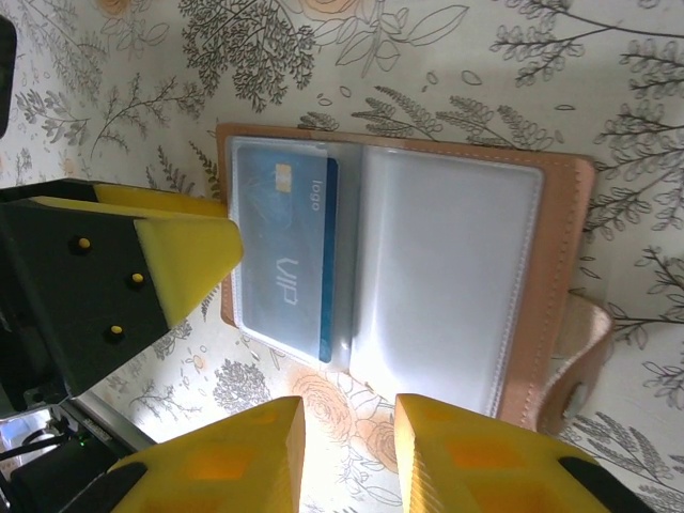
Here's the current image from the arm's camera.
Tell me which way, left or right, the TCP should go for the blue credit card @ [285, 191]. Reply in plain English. Easy: left.
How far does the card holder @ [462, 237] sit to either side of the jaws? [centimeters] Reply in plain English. About 3.7 cm to the right, I think.
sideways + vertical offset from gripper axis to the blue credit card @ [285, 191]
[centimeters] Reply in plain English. It's 2.4 cm to the left and 2.4 cm up in the gripper's frame.
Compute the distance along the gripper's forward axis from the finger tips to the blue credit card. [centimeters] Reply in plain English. Approximately 9.4 cm.
